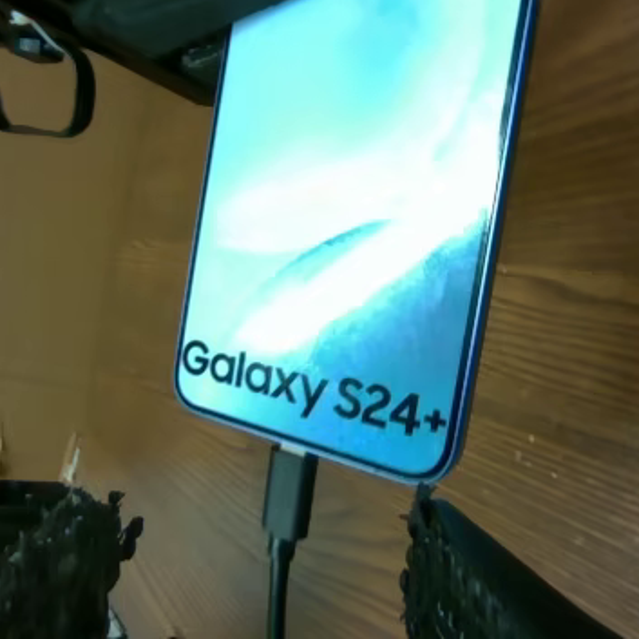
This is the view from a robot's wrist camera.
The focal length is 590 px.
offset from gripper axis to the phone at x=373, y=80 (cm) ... right 2, up 6
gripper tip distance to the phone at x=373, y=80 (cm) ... 9
